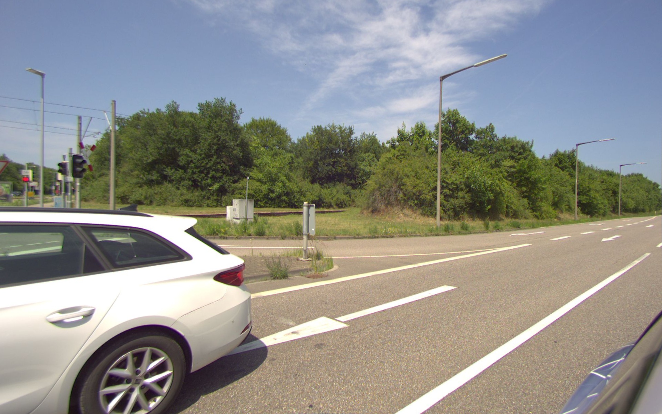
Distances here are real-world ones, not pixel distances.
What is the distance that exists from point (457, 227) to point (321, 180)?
118 ft

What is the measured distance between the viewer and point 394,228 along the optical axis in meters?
18.5

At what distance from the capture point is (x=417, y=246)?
1296 centimetres

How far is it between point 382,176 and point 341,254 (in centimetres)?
1867

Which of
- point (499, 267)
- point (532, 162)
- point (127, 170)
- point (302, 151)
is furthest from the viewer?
point (302, 151)

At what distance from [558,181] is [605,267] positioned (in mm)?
38644

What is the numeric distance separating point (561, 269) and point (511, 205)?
25.4m

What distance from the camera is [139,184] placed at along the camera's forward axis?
39.6 metres

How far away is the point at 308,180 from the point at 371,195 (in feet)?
65.4

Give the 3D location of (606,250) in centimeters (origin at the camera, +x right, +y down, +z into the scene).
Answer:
(968, 159, 1182)

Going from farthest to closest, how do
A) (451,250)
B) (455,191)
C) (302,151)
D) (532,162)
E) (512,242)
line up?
(302,151) > (532,162) > (455,191) > (512,242) > (451,250)

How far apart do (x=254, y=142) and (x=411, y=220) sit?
29525 mm

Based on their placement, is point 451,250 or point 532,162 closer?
point 451,250

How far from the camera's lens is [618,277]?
24.1 ft

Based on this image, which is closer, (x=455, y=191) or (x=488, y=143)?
(x=455, y=191)

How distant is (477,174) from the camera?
84.3ft

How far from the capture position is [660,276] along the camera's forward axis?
7.56 meters

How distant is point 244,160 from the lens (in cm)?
4471

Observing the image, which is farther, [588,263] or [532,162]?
[532,162]

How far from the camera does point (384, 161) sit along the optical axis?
29.1 metres

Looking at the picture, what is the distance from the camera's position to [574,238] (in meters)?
16.4

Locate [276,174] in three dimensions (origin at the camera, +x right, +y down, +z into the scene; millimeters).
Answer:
(-6467, -3643, 44514)

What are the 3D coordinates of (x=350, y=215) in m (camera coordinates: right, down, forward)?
(2.09, 1.02, 30.39)
